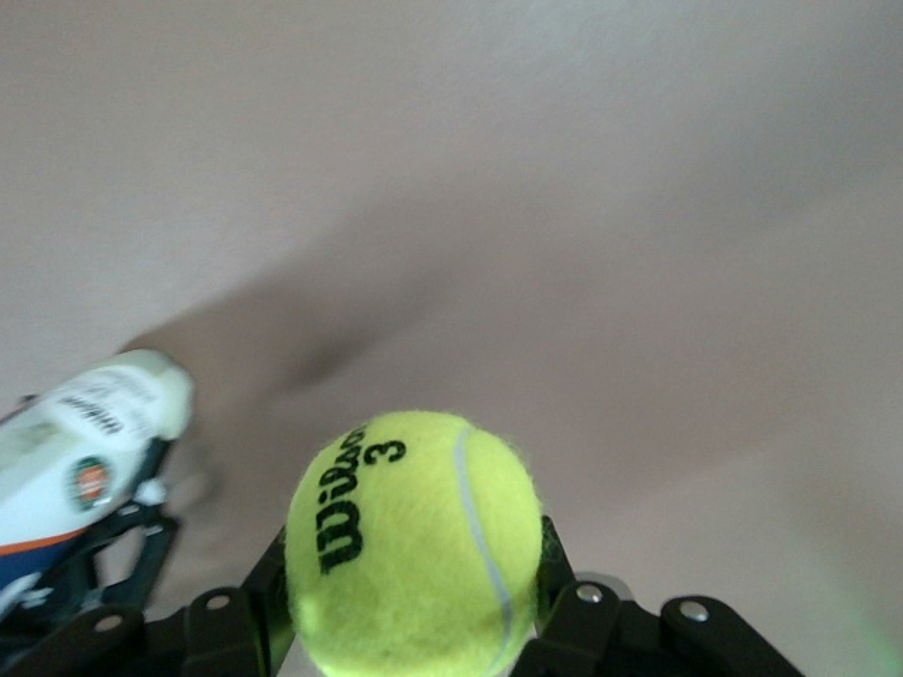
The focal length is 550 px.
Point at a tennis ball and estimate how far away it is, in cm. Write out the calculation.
Pixel: (415, 521)
Edge pixels: (285, 544), (541, 544)
Size in pixels = 541 - 285 = 256 px
Actual size ≈ 5.8 cm
Distance from the camera = focal length · actual size / size in pixels = 550 · 5.8 / 256 = 12.5 cm
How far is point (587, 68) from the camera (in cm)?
30.6
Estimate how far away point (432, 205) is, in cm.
33.9
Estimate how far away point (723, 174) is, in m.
0.323
